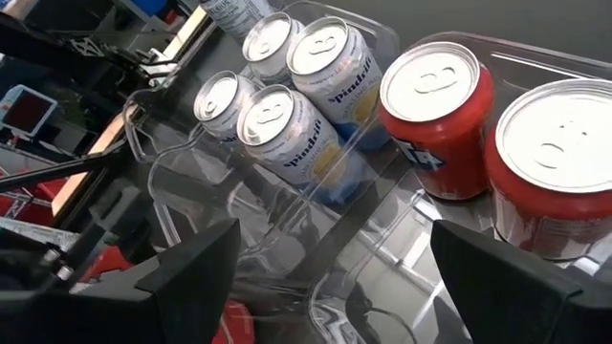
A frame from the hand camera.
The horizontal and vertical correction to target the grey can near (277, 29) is 3.8 cm to the left and 8.1 cm up.
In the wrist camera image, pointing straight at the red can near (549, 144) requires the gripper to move up.
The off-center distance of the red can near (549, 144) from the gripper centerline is 9.5 cm to the right.
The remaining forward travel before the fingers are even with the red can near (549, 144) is 3.4 cm.
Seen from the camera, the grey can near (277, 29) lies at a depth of 28.3 cm.
